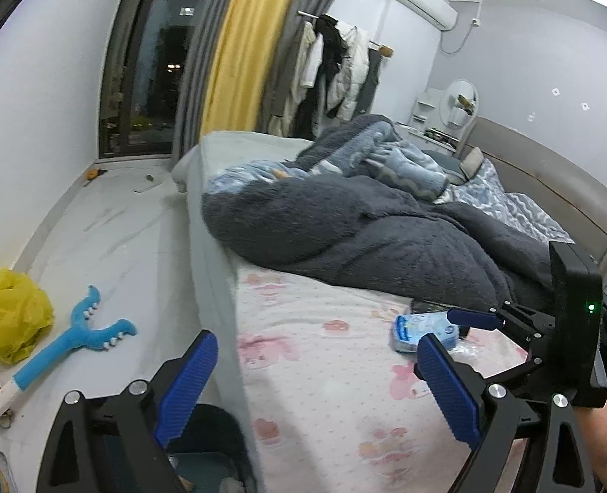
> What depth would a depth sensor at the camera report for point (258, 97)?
around 1694 mm
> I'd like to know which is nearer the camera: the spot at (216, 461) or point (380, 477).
point (380, 477)
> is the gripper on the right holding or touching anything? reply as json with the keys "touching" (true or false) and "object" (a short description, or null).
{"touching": true, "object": "blue and white packet"}
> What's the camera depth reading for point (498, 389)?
around 59 mm
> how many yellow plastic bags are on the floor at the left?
just one
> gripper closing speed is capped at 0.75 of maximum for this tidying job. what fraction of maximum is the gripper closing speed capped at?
0.75 of maximum
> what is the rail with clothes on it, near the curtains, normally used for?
it's used for hanging up clothes.
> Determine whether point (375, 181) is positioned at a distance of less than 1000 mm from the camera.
yes
